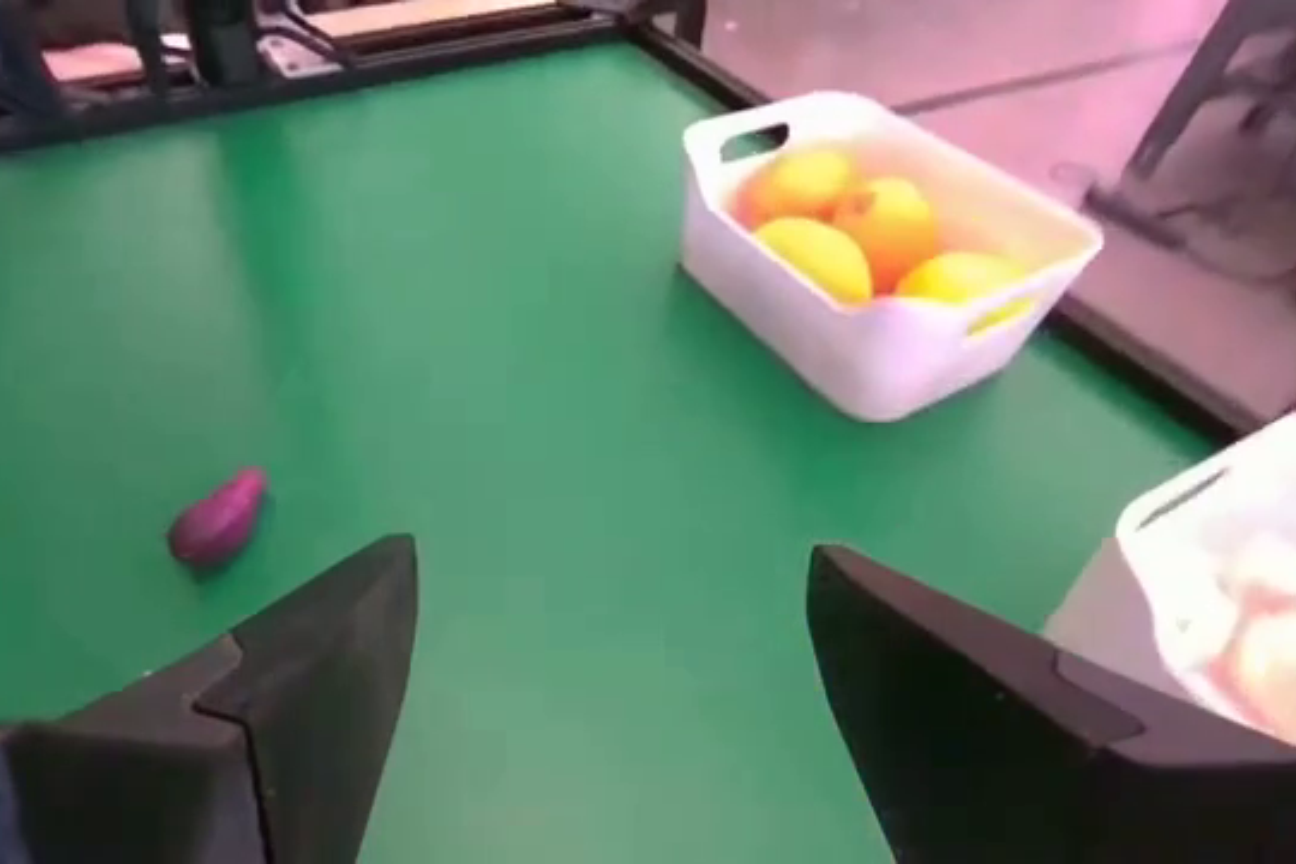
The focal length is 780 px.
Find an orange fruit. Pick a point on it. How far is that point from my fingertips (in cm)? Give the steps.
Where the fingertips would meet: at (624, 568), depth: about 10.9 cm
Orange fruit: at (884, 217), depth: about 42.4 cm
Ahead = object depth - fingertip depth = 42.4 - 10.9 = 31.5 cm
Right of the fingertips: about 17.3 cm
Down from the fingertips: about -13.8 cm
Straight-line distance = sqrt(ahead^2 + right^2 + down^2) = sqrt(31.5^2 + 17.3^2 + (-13.8)^2) = 38.5 cm
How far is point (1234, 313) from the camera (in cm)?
189.8
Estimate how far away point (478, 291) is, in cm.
47.1
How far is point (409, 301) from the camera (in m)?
0.461
